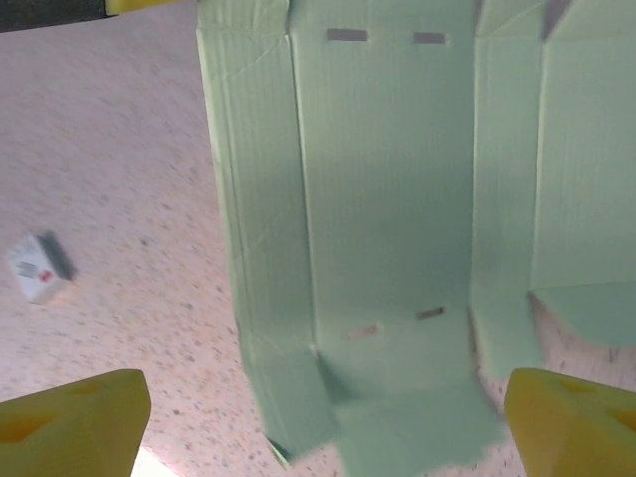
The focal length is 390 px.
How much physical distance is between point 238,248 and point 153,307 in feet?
0.56

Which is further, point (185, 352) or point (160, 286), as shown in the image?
point (160, 286)

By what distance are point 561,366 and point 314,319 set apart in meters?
0.16

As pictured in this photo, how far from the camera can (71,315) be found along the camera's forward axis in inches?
12.42

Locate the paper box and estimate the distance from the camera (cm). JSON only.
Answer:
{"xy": [384, 198], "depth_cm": 18.7}

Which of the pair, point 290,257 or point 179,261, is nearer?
point 290,257

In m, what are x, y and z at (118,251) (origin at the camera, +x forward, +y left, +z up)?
(0.328, 0.167, -0.011)

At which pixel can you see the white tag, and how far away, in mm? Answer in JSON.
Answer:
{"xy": [35, 270], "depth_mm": 320}

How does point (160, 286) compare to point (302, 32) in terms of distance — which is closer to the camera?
point (302, 32)

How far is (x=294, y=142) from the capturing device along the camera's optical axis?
169 mm

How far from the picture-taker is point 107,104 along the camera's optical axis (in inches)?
15.24

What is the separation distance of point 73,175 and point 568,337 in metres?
0.42

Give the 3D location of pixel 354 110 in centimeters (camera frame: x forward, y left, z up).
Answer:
(17.4, -1.6, 5.6)

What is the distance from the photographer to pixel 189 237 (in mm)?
318

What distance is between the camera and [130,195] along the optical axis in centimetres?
34.4

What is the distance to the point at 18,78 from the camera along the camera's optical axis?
42.7 cm

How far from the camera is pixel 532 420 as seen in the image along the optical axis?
8.3cm

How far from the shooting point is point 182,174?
341 millimetres

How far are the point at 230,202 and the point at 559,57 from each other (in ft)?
0.61
